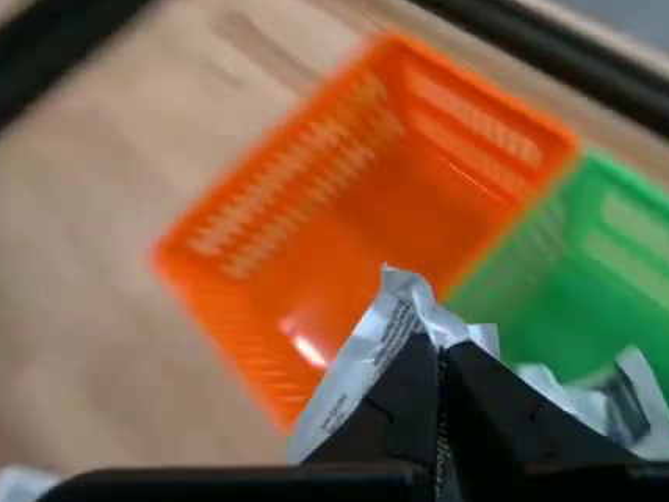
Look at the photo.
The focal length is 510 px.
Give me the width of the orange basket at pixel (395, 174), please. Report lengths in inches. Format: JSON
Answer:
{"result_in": 3.6}
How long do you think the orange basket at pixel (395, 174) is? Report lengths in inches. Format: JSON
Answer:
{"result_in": 5.8}
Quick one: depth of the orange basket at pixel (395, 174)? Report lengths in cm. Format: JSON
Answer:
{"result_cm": 26.7}
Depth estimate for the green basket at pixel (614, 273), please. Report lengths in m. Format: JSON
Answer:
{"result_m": 0.218}
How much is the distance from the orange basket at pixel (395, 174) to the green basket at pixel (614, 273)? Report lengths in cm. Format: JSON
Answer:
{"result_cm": 11.8}
